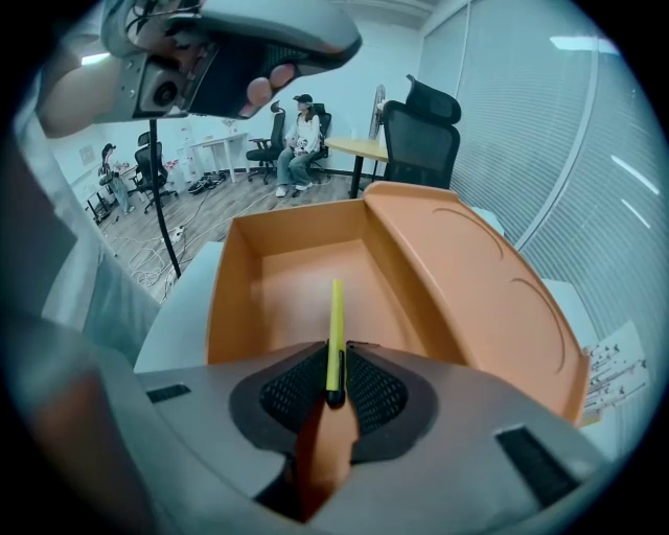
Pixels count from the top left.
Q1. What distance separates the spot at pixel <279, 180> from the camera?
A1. 1.870 m, roughly.

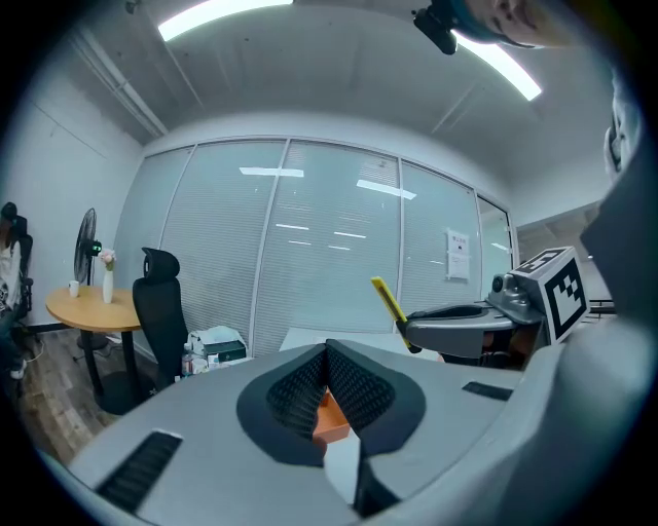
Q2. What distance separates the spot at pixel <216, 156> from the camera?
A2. 1.155 m, roughly.

